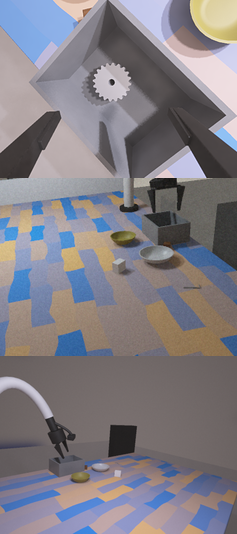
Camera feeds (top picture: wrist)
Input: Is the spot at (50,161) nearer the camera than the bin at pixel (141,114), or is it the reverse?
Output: bin at pixel (141,114)
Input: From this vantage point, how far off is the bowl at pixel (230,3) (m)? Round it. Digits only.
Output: 0.15
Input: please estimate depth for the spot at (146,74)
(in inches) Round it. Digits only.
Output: 7
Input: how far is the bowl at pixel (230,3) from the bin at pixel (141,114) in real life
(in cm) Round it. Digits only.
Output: 18
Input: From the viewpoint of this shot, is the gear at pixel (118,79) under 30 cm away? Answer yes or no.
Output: Yes
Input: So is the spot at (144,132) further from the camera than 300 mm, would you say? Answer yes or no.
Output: No
